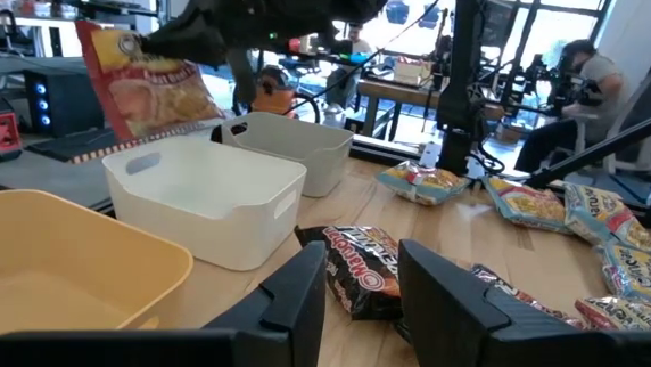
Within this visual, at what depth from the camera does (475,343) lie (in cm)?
6.0

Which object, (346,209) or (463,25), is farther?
(463,25)

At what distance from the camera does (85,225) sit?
29.4cm

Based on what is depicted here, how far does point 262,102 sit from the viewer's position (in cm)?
356.1

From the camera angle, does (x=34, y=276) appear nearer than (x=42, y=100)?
Yes

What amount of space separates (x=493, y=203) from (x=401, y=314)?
1.353 feet

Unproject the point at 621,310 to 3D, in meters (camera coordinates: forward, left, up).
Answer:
(0.334, -0.275, -0.118)

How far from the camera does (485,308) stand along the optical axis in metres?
0.064

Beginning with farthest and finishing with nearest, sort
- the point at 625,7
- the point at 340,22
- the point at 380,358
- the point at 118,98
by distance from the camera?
the point at 625,7 > the point at 340,22 > the point at 118,98 > the point at 380,358

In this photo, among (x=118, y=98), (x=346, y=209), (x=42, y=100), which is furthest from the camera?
(x=42, y=100)

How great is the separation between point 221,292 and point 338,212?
0.234 m

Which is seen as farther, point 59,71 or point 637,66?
point 637,66

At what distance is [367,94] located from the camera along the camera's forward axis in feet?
6.558

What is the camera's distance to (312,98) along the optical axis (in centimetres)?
339.7

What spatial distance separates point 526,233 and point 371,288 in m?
0.370

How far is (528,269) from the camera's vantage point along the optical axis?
464 mm

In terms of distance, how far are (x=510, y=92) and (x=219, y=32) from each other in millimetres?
2886

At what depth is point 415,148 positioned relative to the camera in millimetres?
824

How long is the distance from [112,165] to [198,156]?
0.116 meters

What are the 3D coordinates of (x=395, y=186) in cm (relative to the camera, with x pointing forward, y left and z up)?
(60.5, -11.4, -0.5)

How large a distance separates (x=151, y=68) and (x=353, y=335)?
1.103ft

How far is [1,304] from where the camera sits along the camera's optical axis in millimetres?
289

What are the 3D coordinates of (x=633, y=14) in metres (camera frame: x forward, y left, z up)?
(3.513, -2.931, 1.609)
